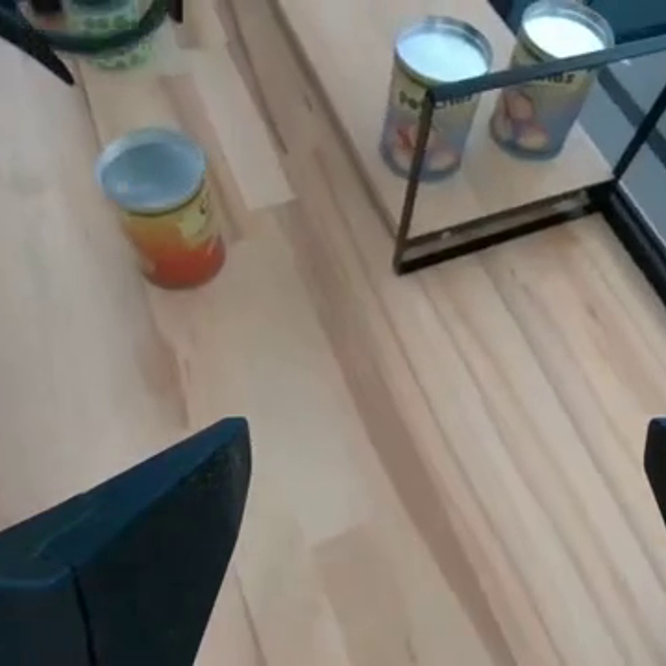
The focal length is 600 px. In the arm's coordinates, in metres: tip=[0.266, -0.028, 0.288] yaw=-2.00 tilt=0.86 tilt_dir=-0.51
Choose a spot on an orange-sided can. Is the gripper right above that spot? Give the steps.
Orange-sided can: at (160, 209)
Going straight down, the gripper lands at: (367, 595)
Offset right in the image ≈ -0.141 m
Offset up in the image ≈ 0.210 m
Image right, in the arm's axes = (cos(yaw), sin(yaw)) = (cos(-2.00), sin(-2.00)) = (-0.416, -0.909)
Image up, in the arm's axes = (-sin(yaw), cos(yaw)) = (0.909, -0.416)
Move = offset right · image right + offset up · image up = -0.141 · (-0.416, -0.909) + 0.210 · (0.909, -0.416) = (0.250, 0.041) m
Goal = tip + move = (0.266, -0.028) + (0.250, 0.041) = (0.516, 0.013) m
Distance to move = √(0.250² + 0.041²) = 0.253 m
Lined up (within 0.02 m)? 0.253 ≥ 0.02, so no
